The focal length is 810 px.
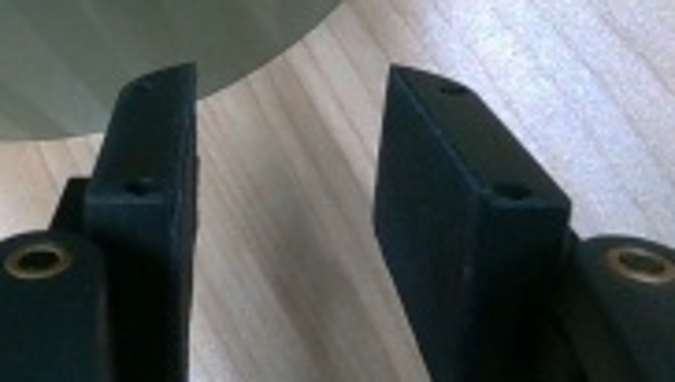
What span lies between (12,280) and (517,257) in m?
0.045

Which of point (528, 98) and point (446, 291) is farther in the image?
point (528, 98)

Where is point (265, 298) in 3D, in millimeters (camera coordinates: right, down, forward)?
(-13, 18, 138)

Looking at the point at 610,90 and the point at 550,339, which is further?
the point at 610,90

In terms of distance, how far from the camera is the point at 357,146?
146 millimetres

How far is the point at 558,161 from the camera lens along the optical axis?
14.4 centimetres

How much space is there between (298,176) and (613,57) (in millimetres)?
59

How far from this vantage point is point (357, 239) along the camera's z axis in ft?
0.462

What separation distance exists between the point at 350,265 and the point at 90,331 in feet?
0.269

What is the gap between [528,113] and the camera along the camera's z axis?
147 millimetres

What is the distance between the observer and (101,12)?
99mm

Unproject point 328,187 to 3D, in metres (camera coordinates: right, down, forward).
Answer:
(-0.002, -0.001, 0.144)

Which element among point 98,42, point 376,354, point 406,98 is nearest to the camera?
point 406,98

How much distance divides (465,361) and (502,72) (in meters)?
0.078

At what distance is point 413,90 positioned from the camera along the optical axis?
0.309ft

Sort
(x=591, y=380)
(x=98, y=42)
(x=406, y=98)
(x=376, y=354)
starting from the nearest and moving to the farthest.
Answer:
(x=591, y=380) → (x=406, y=98) → (x=98, y=42) → (x=376, y=354)

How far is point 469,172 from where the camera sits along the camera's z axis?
0.258 feet

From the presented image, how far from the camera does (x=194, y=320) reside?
13.7 centimetres

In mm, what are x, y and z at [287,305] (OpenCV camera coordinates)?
(-9, 19, 138)

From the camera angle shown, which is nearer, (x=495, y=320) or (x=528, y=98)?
(x=495, y=320)

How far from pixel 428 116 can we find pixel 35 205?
0.286 ft

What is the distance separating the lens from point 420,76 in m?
0.098

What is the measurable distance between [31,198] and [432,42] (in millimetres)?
80
